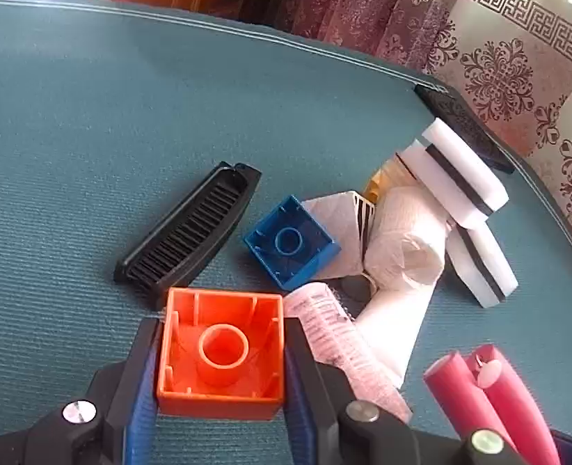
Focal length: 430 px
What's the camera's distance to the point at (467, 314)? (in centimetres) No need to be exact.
Along the camera's viewing axis, the point at (467, 314) is 24cm out.
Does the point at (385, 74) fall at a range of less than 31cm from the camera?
no
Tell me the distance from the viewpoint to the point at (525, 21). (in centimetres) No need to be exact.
Relative to the camera, the point at (525, 21) sits at a depth of 53cm.
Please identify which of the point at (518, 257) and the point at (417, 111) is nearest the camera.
Of the two, the point at (518, 257) and the point at (417, 111), the one nearest the camera is the point at (518, 257).
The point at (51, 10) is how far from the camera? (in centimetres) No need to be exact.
Relative to the camera, the point at (51, 10) sits at a depth of 35cm.
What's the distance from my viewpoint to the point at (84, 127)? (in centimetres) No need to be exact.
The camera is separated from the point at (84, 127) by 24cm.
